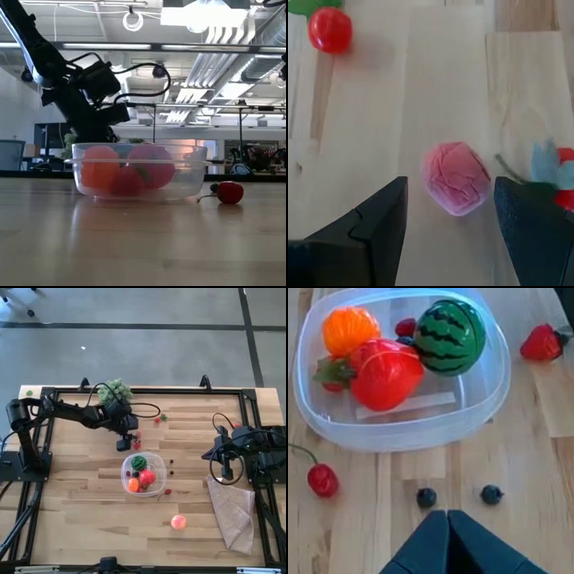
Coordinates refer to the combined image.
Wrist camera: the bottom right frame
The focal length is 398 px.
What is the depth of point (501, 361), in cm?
36.8
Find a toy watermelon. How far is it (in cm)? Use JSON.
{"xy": [449, 334], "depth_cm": 31.7}
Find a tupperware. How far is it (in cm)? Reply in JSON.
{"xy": [380, 432], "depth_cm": 32.2}
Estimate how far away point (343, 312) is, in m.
0.341
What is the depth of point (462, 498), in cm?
30.4
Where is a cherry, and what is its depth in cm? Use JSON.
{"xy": [321, 478], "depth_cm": 30.5}
